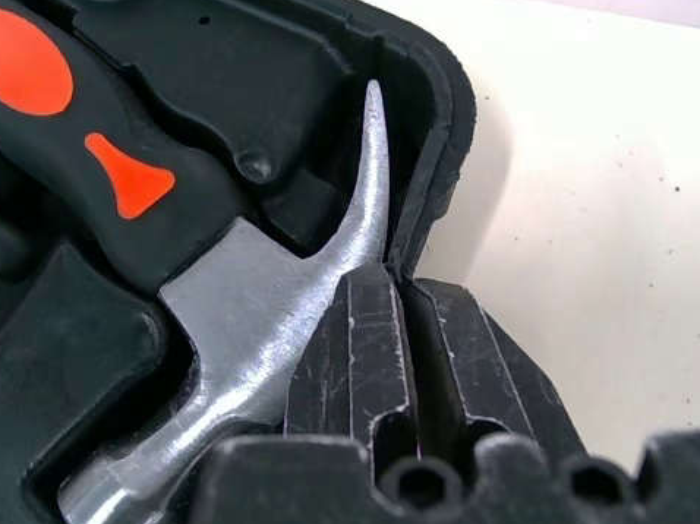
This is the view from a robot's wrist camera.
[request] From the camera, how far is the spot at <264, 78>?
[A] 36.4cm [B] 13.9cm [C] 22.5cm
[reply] [B] 13.9cm
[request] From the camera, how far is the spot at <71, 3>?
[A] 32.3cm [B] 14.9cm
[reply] [B] 14.9cm
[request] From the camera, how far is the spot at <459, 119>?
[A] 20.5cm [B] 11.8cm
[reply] [B] 11.8cm
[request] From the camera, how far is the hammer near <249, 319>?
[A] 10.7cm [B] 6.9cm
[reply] [A] 10.7cm
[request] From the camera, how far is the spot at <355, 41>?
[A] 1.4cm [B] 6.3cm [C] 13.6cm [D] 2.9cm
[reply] [C] 13.6cm
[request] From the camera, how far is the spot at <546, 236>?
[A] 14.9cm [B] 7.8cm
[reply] [A] 14.9cm
